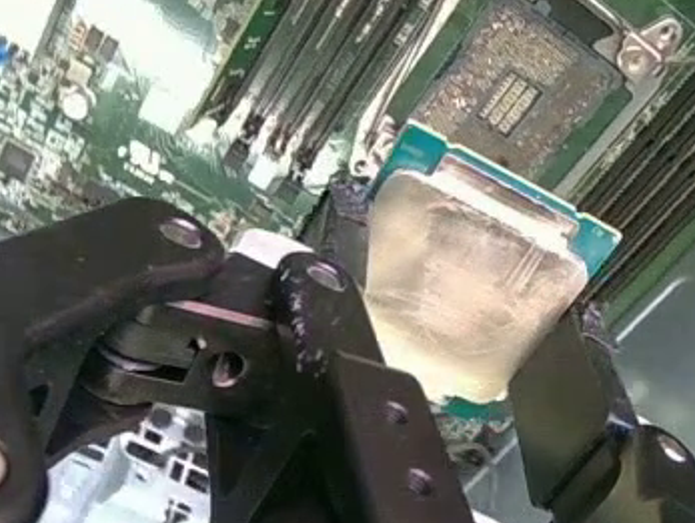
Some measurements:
Input: Of the two, the point at [243, 521] and the cpu at [469, 271], which is closest to the camera?
Output: The point at [243, 521]
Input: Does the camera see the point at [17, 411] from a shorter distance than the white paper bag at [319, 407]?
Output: The camera can't see the white paper bag from here.
